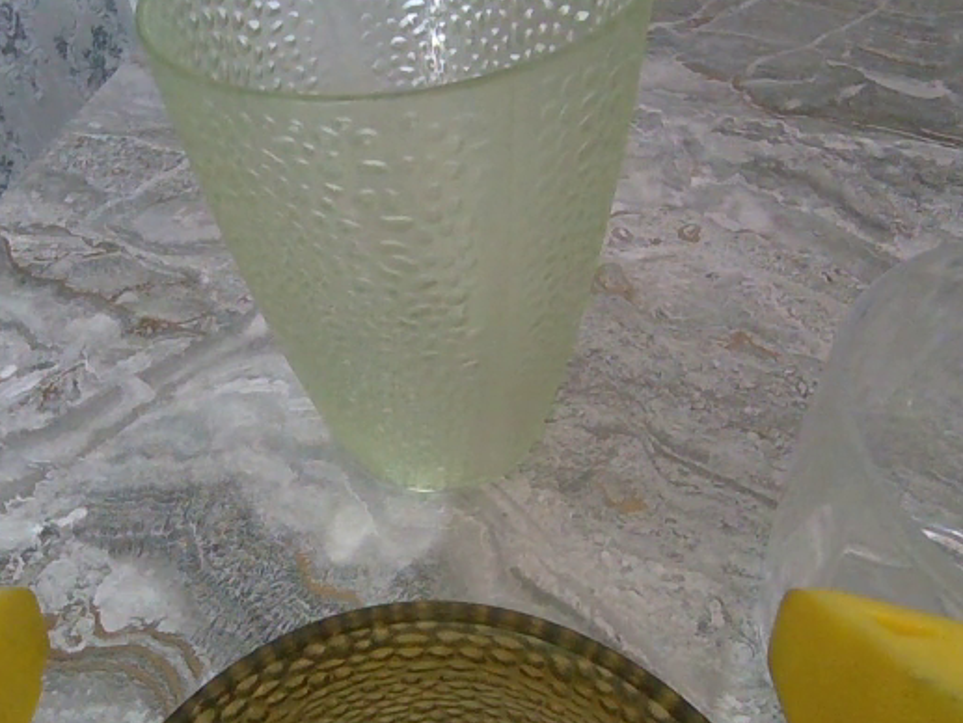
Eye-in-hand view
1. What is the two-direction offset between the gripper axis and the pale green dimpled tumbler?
left: 1.2 centimeters and up: 6.6 centimeters
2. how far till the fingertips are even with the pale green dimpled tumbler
9.3 centimeters
